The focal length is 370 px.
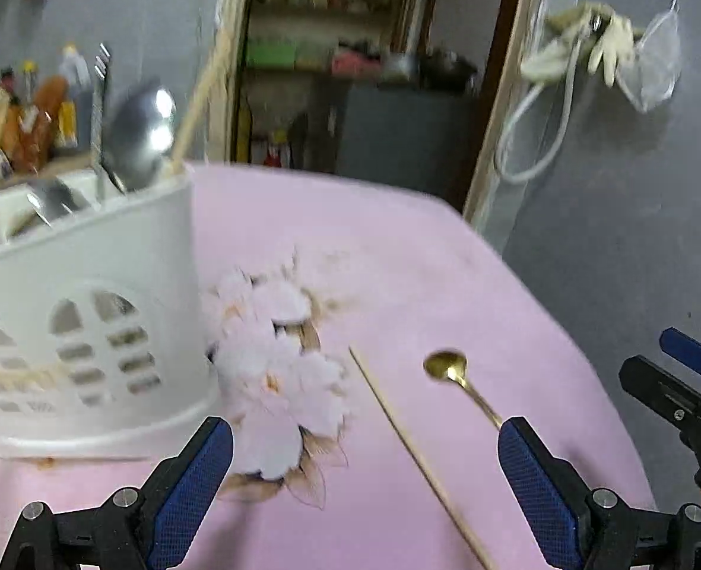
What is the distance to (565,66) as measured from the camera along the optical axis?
2.082 feet

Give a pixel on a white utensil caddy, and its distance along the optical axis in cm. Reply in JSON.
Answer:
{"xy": [63, 332], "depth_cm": 9.8}

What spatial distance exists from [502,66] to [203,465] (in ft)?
3.524

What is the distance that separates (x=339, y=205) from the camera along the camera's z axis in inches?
16.41

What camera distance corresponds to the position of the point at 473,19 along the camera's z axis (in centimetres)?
114.3

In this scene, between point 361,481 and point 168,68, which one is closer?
point 361,481

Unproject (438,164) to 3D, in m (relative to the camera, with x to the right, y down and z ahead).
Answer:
(0.325, -0.457, 1.294)

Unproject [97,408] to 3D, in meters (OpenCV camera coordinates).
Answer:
(-0.107, 0.048, 0.119)

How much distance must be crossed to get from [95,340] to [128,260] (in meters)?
0.034

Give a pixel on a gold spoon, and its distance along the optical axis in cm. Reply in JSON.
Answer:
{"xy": [458, 377], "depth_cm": 22.1}

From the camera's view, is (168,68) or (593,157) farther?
(593,157)

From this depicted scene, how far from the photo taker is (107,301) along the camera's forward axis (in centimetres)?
10.5

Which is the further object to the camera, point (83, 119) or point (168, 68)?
point (168, 68)

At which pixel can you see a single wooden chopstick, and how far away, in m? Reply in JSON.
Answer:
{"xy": [430, 477], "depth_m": 0.161}

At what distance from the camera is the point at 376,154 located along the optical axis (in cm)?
120.8

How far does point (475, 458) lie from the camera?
6.78 inches

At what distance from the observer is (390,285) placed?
30.1cm

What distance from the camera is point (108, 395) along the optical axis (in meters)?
0.120

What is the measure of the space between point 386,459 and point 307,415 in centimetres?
4.7

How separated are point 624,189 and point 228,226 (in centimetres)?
79.5
